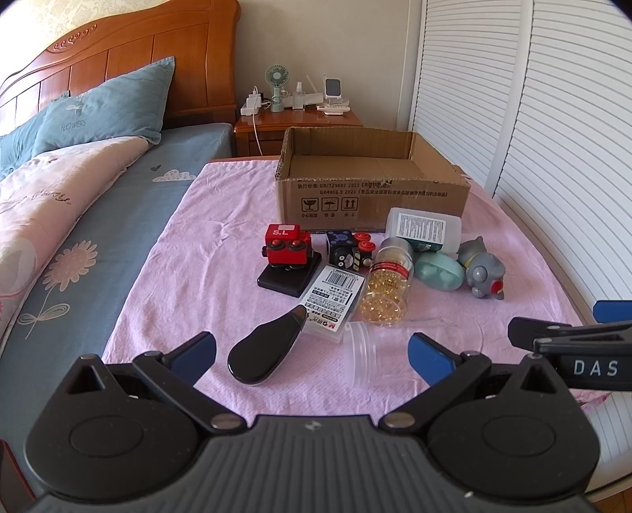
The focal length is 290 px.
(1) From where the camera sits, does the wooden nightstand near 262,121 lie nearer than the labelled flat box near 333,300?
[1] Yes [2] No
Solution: 2
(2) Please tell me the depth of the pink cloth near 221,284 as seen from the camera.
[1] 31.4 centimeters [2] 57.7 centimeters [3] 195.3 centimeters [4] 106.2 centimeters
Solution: 1
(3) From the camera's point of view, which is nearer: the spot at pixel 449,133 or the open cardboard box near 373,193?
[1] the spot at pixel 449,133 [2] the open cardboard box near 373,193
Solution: 2
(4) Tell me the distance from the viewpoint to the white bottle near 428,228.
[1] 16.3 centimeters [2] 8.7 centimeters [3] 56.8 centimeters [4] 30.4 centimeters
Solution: 4
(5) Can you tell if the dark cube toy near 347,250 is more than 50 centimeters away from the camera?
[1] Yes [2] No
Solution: 2
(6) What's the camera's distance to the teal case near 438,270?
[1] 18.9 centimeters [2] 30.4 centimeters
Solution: 2
